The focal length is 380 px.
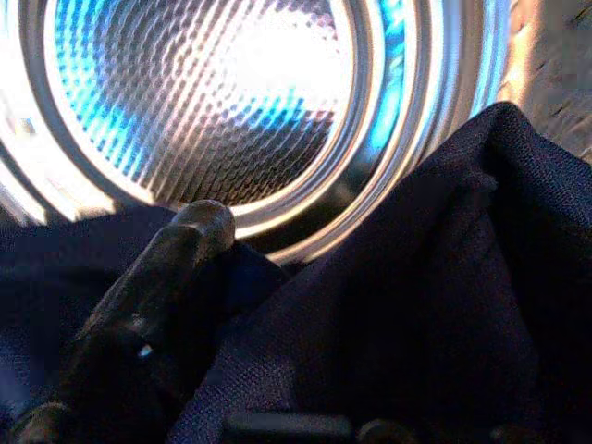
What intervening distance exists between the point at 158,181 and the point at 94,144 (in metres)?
0.09

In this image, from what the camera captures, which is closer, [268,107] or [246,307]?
[246,307]

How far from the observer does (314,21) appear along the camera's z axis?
39.8 centimetres

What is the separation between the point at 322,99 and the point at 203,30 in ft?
0.48

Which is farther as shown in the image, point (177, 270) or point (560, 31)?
point (560, 31)

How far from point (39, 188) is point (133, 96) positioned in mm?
156

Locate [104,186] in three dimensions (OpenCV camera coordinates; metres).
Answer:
(-0.233, -0.038, 0.451)

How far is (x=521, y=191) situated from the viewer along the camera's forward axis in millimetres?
81

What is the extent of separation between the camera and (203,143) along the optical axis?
0.43 meters

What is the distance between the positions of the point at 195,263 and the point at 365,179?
0.37 metres

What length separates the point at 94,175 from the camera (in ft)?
1.47

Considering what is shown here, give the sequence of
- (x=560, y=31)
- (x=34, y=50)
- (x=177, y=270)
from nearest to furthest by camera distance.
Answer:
(x=177, y=270), (x=560, y=31), (x=34, y=50)

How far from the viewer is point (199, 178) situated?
443mm

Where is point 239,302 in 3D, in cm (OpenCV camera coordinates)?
(-1.3, 1.9, 8.5)

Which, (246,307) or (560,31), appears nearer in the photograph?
(246,307)

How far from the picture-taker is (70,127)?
1.429 feet

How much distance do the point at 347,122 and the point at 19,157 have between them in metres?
0.38

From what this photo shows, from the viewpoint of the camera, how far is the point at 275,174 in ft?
1.46

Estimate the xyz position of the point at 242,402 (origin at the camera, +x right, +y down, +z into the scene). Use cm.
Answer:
(-1.0, 3.3, 6.6)

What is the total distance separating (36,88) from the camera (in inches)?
16.44

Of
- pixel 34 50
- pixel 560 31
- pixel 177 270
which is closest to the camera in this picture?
pixel 177 270

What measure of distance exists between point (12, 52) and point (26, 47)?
1.4 cm

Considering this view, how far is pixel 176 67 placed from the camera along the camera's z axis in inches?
16.17
